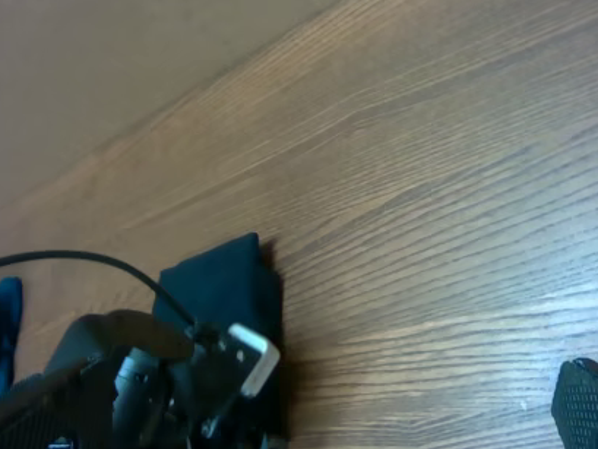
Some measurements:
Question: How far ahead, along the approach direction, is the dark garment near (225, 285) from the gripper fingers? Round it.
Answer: 33 cm in the pointing direction.

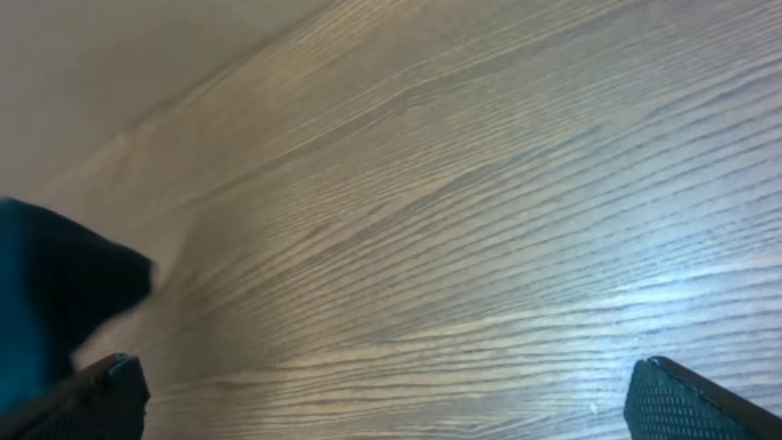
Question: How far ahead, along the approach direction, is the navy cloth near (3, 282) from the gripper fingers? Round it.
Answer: 21 cm in the pointing direction.

